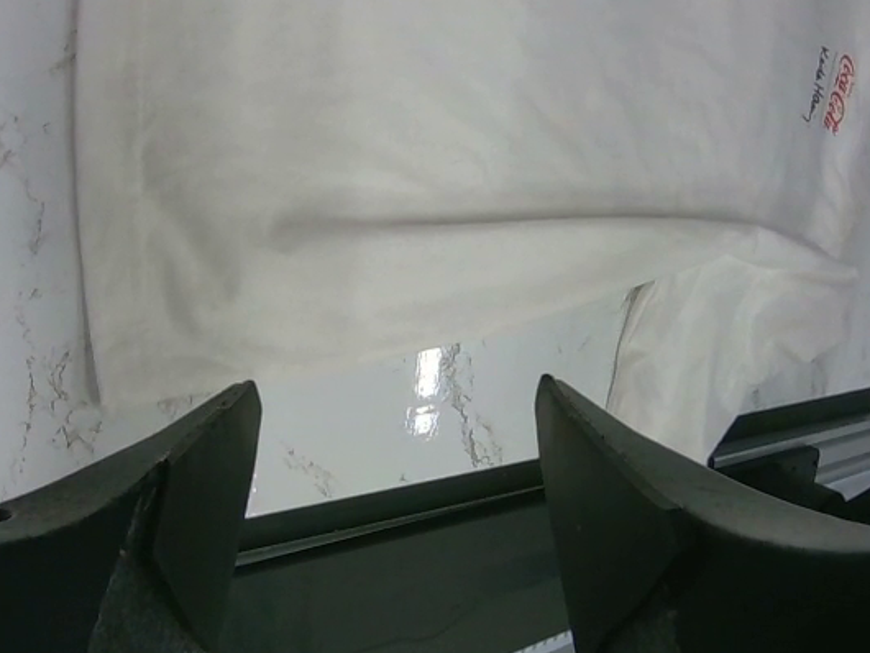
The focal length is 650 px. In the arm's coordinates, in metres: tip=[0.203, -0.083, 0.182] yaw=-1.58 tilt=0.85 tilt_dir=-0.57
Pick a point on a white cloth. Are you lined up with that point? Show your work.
White cloth: at (368, 138)
Where the gripper would land if lowered straight down: (203, 295)
Gap right in the picture ≈ 0.086 m
Gap up in the picture ≈ 0.073 m
Picture right, in the arm's axes = (cos(yaw), sin(yaw)) = (cos(-1.58), sin(-1.58)) = (-0.009, -1.000)
Picture up, in the arm's axes = (-sin(yaw), cos(yaw)) = (1.000, -0.009)
Move = gap right × picture right + gap up × picture up = 0.086 × (-0.009, -1.000) + 0.073 × (1.000, -0.009) = (0.072, -0.087) m
Goal = tip + move = (0.203, -0.083) + (0.072, -0.087) = (0.275, -0.170) m
Distance to move = √(0.072² + (-0.087)²) = 0.113 m
Lined up (within 0.02 m)? 0.113 ≥ 0.02, so no
